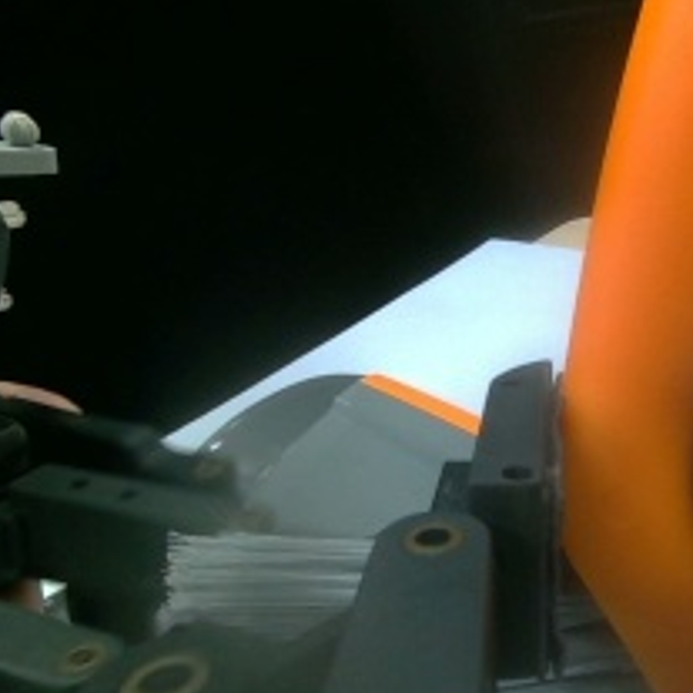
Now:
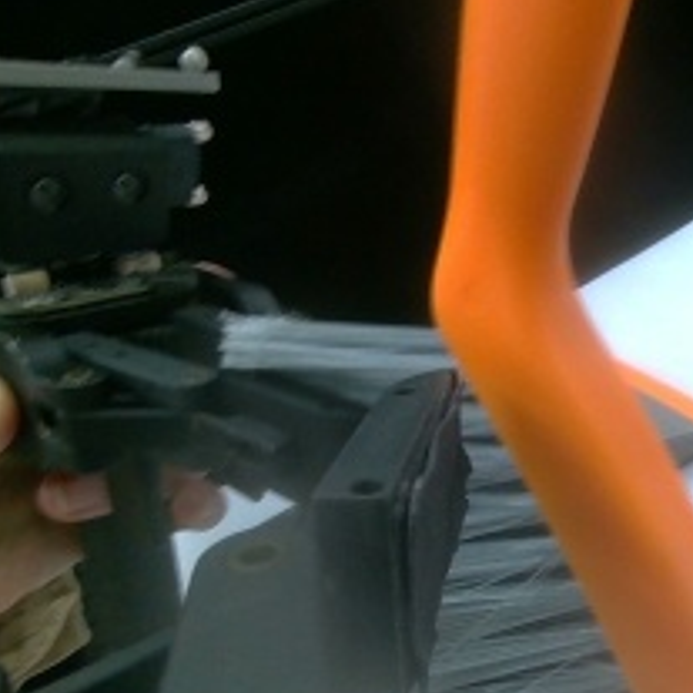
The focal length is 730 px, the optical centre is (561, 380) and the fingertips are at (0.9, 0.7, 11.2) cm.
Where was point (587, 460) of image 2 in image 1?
[620, 561]
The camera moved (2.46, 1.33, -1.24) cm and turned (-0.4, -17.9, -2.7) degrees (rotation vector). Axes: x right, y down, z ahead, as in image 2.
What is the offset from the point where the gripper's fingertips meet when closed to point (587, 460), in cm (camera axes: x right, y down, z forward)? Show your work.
In image 1: (620, 561)
Lens distortion: small
With the camera's turn undone = (620, 561) rotated by (0.4, 17.9, 2.7) degrees = (854, 578)
Shift in x = 854 − 587 = 267 px
Pixels from centre = 854 − 561 = 293 px
Depth = (focal length × move right − pixels from centre × move ahead) / shift = (730 × 2.46 − 293 × (-1.24)) / 267 = (1795.8 − (-363.32)) / 267 = 2159.12 / 267 = 8.1 cm
Right of the camera = (x − centre x) × depth / focal length = (587 − 561) × 8.1 / 730 = 0.3 cm
Down from the camera = (y − centre y) × depth / focal length = (460 − 380) × 8.1 / 730 = 0.9 cm
Offset = (right, down, depth) − fingertips = (0.3, 0.9, 8.1) − (0.9, 0.7, 11.2) = (-0.6, 0.2, -3.1) cm
If I closed now, would that point be between the fingertips? maybe
